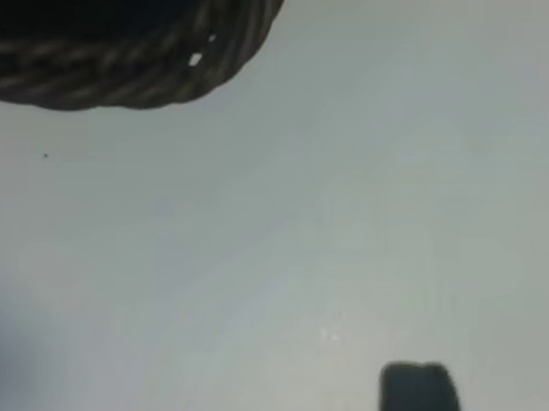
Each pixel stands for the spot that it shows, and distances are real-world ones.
Operator: Give an estimate of the distance between the point at column 88, row 149 and the point at column 274, row 81. Round it.
Robot: About 3 inches.
Operator: Could you estimate how far the point at column 410, row 72 is from the camera? Round it.
Robot: About 11 inches.
Operator: Say the depth of the point at column 147, row 327. Round it.
Robot: About 12 inches.
Operator: Estimate the camera's range to the point at column 485, row 47. Round it.
Robot: About 11 inches.
